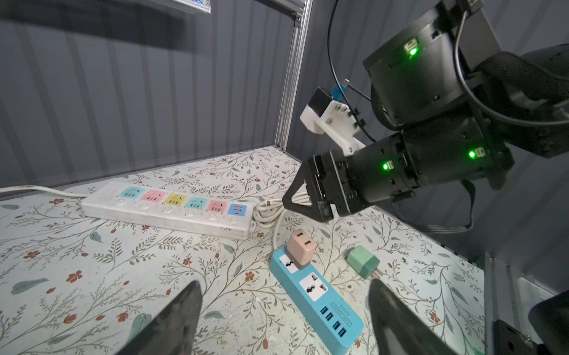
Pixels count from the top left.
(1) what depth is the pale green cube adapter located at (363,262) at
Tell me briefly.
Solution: 366 mm or so.
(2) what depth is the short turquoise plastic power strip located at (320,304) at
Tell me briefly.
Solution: 284 mm or so.
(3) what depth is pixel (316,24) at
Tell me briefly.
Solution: 672 mm or so.
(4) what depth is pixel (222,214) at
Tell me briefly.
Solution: 394 mm or so.
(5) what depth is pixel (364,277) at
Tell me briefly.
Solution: 366 mm or so.
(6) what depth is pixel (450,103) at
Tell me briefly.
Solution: 142 mm or so.
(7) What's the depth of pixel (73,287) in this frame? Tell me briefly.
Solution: The camera is 270 mm from pixel (73,287).
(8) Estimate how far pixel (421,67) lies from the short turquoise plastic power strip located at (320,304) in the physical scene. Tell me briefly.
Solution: Approximately 285 mm.
